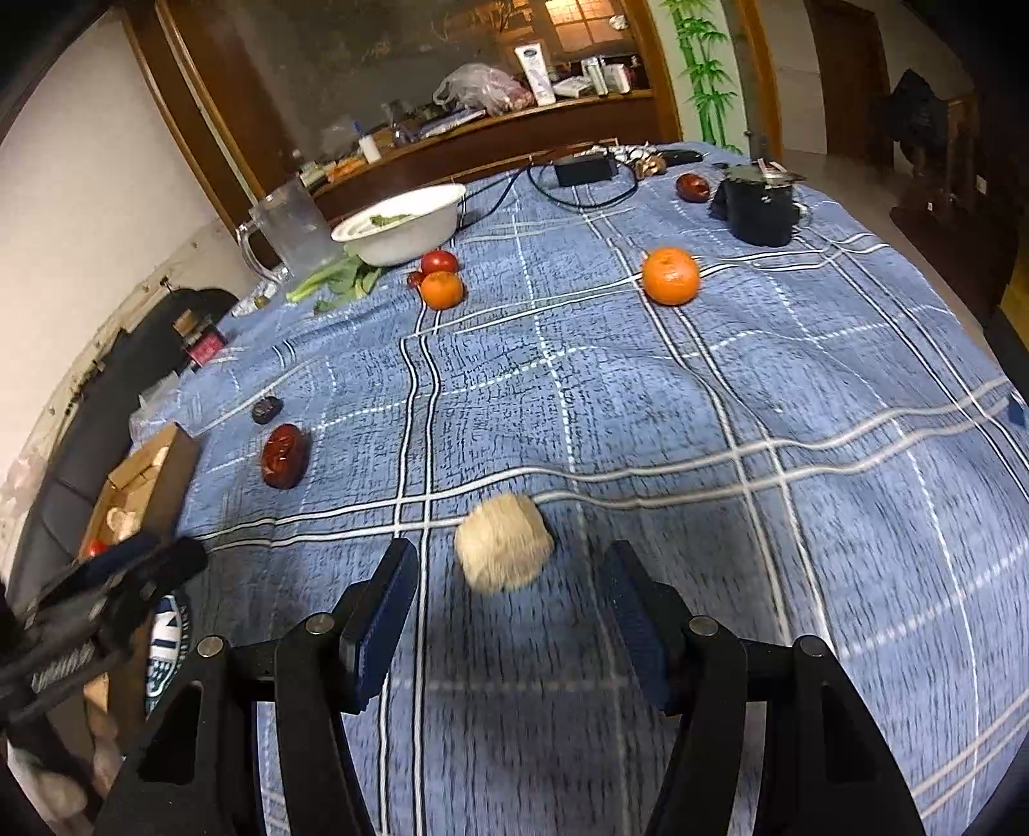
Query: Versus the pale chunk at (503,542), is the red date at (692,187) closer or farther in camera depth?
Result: farther
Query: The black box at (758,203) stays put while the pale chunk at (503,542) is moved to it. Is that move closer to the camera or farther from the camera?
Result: farther
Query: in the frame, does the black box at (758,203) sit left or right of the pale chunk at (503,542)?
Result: right
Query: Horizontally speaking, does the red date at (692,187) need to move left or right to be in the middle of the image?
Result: left
